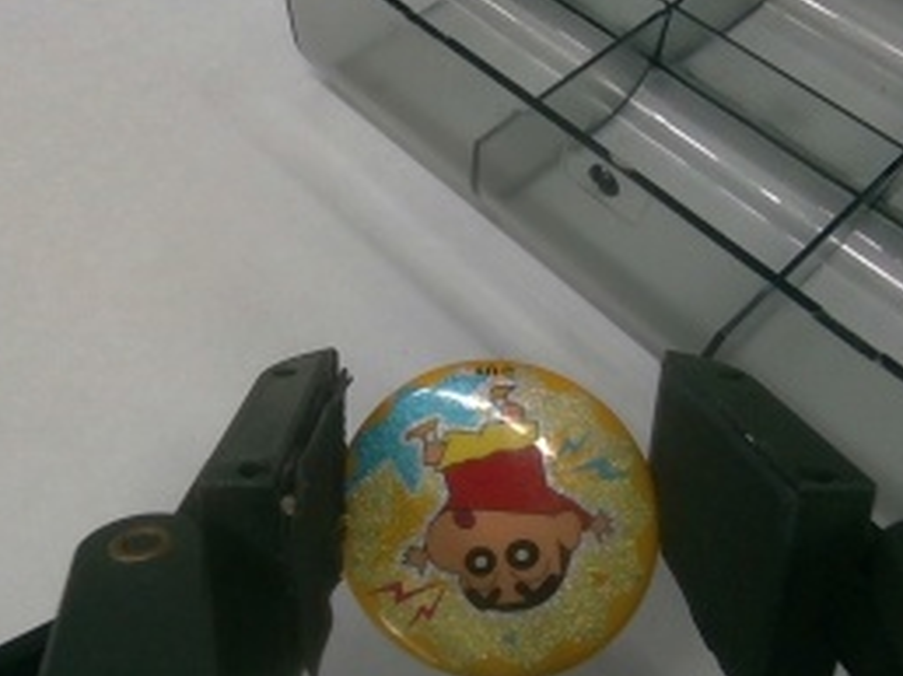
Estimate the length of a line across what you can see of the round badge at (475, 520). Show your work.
Physical span ≈ 3.5 cm
Edge pixels: (348, 520), (652, 520)
Span in the image = 652 - 348 = 304 px
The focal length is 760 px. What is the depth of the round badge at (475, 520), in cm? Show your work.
Distance = focal length * physical span / span in the image = 760 * 3.5 / 304 = 8.8 cm
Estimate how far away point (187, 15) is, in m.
0.21
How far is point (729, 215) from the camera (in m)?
0.17
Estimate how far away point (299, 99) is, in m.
0.19
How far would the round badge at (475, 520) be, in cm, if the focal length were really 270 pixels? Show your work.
Distance = focal length * physical span / span in the image = 270 * 3.5 / 304 = 3.1 cm
